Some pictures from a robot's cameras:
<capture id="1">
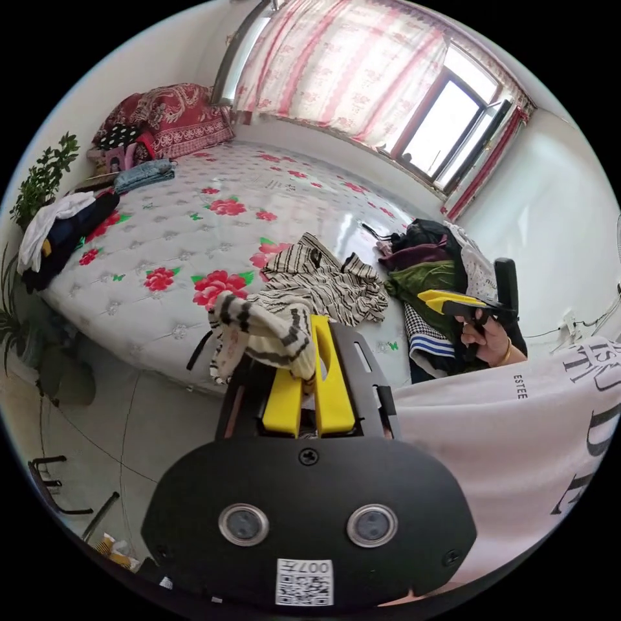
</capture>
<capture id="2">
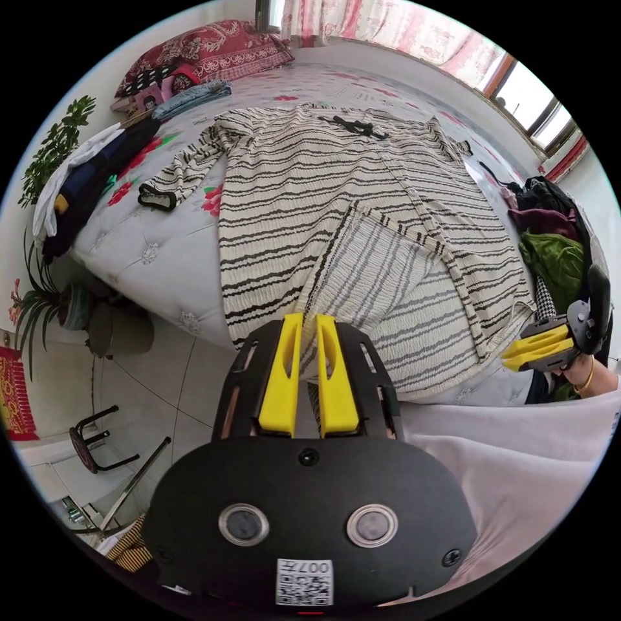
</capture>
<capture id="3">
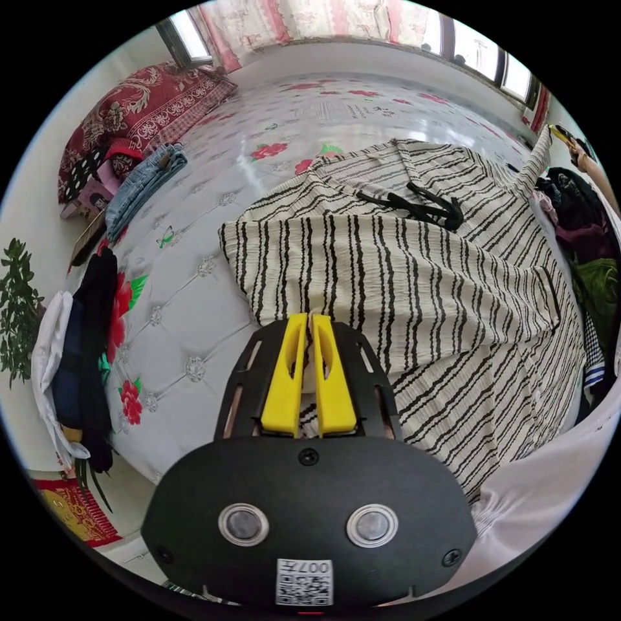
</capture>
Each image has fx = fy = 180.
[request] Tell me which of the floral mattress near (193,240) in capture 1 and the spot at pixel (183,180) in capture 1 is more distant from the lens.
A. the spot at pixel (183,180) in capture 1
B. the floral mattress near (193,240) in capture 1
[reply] A. the spot at pixel (183,180) in capture 1
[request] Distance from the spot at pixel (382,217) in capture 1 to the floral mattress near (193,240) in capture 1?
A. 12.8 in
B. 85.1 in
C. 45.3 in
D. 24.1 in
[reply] C. 45.3 in
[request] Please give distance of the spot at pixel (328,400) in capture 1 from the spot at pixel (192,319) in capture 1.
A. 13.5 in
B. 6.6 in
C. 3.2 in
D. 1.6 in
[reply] A. 13.5 in
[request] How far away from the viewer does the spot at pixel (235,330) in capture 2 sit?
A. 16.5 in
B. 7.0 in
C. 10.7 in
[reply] B. 7.0 in
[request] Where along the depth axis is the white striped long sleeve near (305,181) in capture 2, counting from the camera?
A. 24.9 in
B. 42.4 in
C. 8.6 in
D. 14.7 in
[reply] C. 8.6 in
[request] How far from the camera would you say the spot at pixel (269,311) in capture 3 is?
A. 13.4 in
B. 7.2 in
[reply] B. 7.2 in
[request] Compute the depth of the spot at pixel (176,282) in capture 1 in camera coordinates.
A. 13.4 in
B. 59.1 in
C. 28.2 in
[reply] A. 13.4 in
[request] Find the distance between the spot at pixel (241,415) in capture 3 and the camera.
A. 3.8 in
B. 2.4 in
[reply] B. 2.4 in
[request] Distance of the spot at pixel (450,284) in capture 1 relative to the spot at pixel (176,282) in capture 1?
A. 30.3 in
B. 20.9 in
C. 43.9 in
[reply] A. 30.3 in
